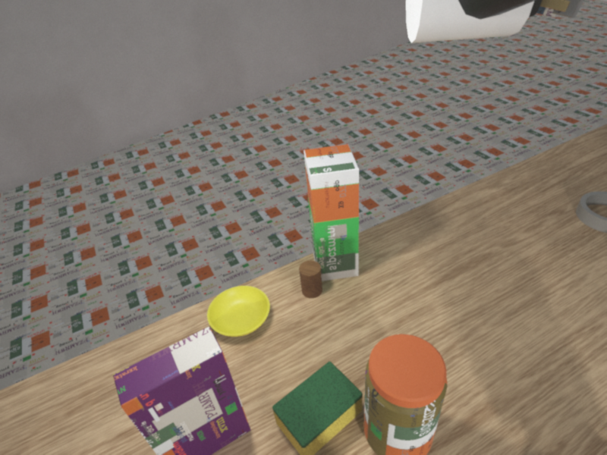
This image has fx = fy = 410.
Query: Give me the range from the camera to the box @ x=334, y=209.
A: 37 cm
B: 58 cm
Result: B
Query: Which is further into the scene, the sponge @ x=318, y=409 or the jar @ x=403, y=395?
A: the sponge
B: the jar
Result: A
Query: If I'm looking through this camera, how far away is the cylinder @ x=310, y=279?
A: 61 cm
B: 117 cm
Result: A
